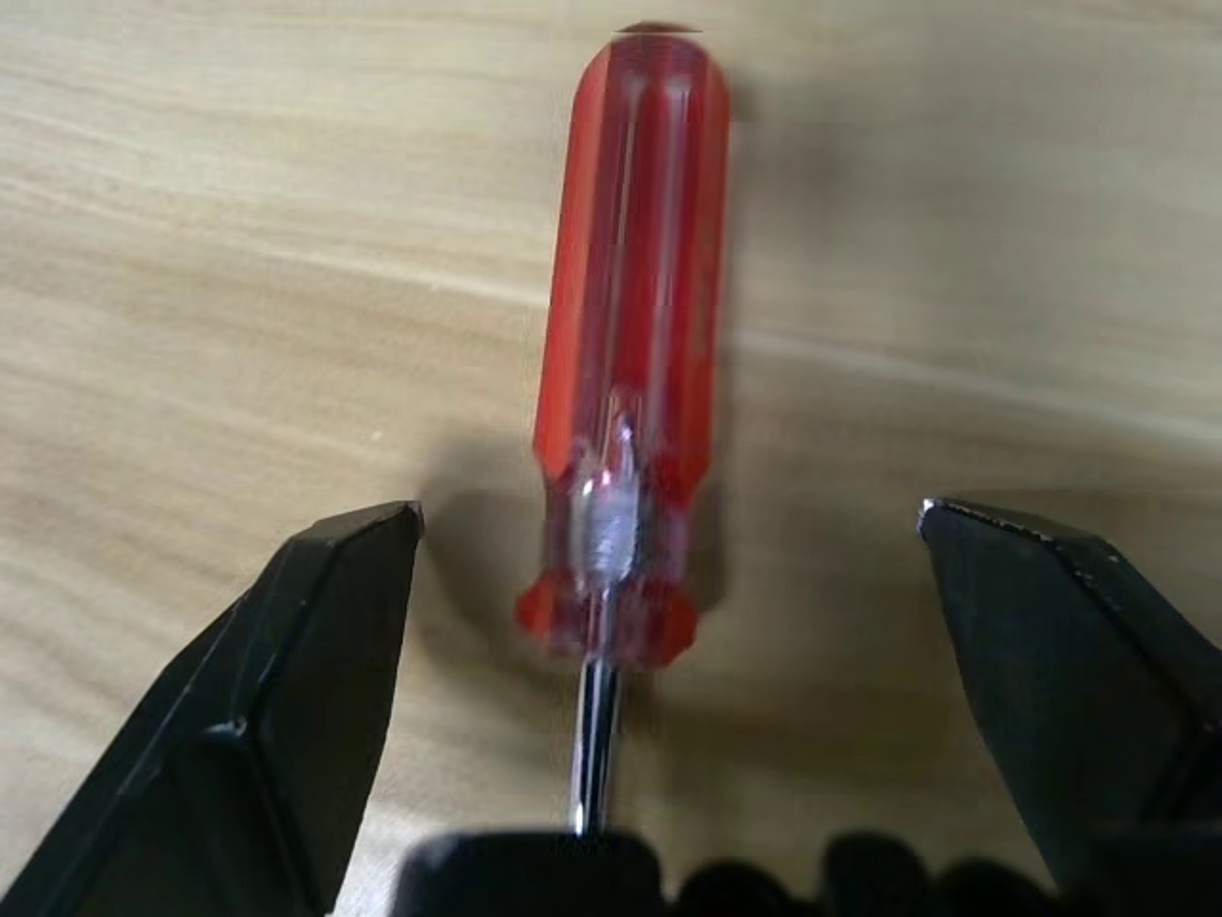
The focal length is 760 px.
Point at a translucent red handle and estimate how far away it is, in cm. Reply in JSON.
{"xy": [632, 381], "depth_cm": 9.8}
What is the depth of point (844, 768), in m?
0.098
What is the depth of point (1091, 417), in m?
0.110
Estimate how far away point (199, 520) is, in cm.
11.8
